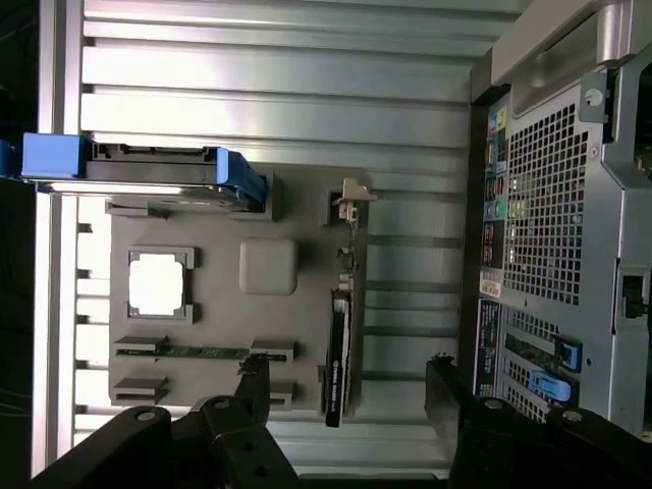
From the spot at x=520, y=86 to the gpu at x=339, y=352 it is 230 mm.
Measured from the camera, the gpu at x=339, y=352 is 271 mm away.
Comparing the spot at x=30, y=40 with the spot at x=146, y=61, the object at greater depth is the spot at x=30, y=40.
